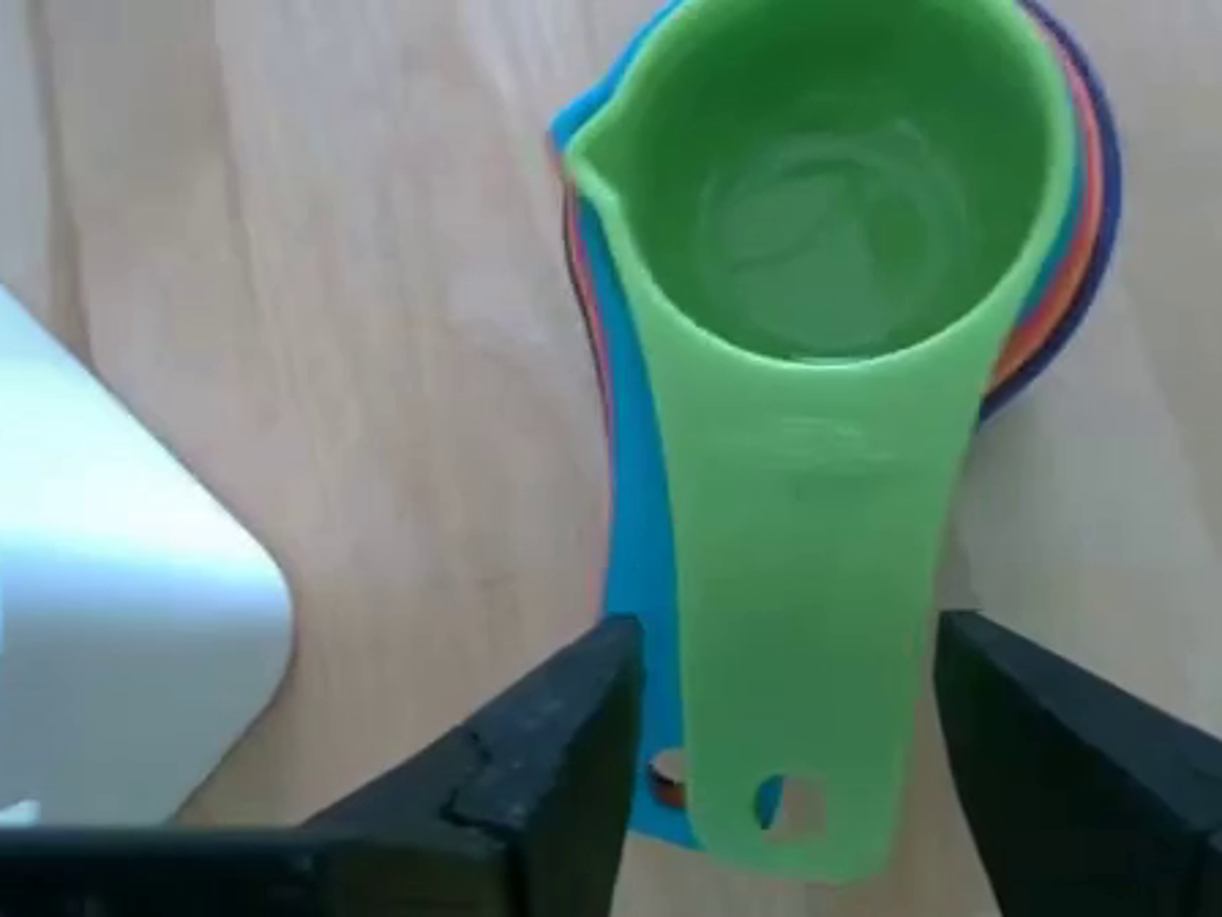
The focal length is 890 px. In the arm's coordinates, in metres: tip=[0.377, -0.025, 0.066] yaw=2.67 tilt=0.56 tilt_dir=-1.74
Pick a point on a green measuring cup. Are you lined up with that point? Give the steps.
Green measuring cup: pixel (819, 159)
Going straight down, the gripper lands at: (789, 645)
Error right in the image ≈ 0.005 m
Error up in the image ≈ 0.071 m
Image right, in the arm's axes = (cos(yaw), sin(yaw)) = (cos(2.67), sin(2.67)) = (-0.891, 0.454)
Image up, in the arm's axes = (-sin(yaw), cos(yaw)) = (-0.454, -0.891)
Move = error right * image right + error up * image up = 0.005 * (-0.891, 0.454) + 0.071 * (-0.454, -0.891) = (-0.037, -0.061) m
Target = tip + move = (0.377, -0.025) + (-0.037, -0.061) = (0.340, -0.086) m
Distance to move = sqrt((-0.037)^2 + (-0.061)^2) = 0.071 m
Lined up (within 0.02 m)? 0.071 >= 0.02, so no
